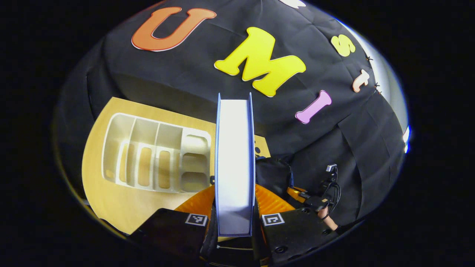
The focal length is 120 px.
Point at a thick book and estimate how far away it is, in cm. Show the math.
Pixel: (235, 164)
Edge pixels: (215, 164), (254, 164)
Apparent size = 254 - 215 = 39 px
Physical size ≈ 4.0 cm
Depth = focal length · physical size / apparent size = 120 · 4.0 / 39 = 12.3 cm
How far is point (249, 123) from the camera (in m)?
0.129
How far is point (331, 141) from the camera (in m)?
0.706
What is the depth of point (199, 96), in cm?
49.6
